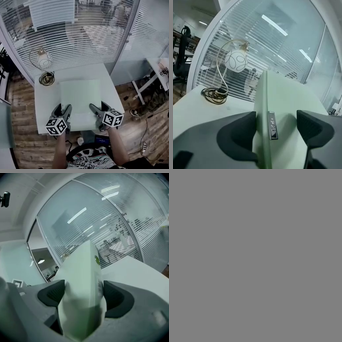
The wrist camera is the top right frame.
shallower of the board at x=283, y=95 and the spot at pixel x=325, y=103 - The board at x=283, y=95
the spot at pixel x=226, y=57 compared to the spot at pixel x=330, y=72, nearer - The spot at pixel x=226, y=57
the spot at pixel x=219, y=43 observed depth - 414 mm
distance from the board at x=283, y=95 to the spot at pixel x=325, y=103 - 2064 mm
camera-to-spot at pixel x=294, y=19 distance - 430 mm
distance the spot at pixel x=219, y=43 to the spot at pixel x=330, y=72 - 1840 mm
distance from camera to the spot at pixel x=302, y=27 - 467 mm
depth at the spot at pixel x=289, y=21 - 435 mm
